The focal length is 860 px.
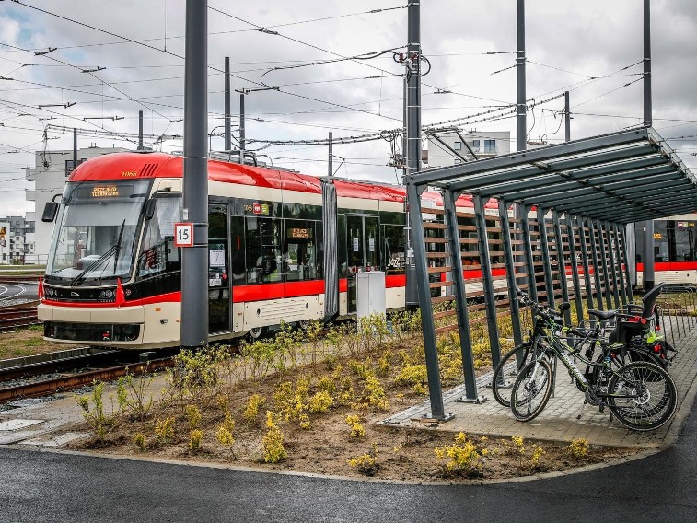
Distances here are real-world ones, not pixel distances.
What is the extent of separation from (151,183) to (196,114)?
10.2 ft

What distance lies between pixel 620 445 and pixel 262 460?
318cm

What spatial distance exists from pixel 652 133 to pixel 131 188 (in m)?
8.78

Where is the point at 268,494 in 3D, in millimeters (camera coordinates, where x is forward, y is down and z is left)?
(6449, 1748, 600)

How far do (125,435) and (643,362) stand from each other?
507cm

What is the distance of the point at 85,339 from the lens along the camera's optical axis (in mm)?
13505

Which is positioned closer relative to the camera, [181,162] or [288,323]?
[181,162]

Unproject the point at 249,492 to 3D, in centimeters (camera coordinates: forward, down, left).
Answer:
(654, 175, 75)

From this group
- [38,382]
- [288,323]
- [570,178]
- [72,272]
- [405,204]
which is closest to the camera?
[570,178]

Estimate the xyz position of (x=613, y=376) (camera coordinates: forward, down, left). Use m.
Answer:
(8.25, 1.11, -2.56)

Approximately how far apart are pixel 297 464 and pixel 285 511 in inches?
53.2

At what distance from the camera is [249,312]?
1552cm

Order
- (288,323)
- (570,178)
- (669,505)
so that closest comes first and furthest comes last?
(669,505)
(570,178)
(288,323)

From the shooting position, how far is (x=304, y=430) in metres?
8.71

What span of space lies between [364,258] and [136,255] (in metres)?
7.09

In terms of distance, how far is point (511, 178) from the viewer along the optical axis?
9143 millimetres

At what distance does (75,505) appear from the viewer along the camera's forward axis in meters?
6.27

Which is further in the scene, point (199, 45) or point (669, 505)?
point (199, 45)

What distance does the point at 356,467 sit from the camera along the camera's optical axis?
718cm

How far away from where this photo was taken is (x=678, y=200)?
596 inches

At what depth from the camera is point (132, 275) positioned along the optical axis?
1342 cm

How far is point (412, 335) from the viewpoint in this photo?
55.1 ft
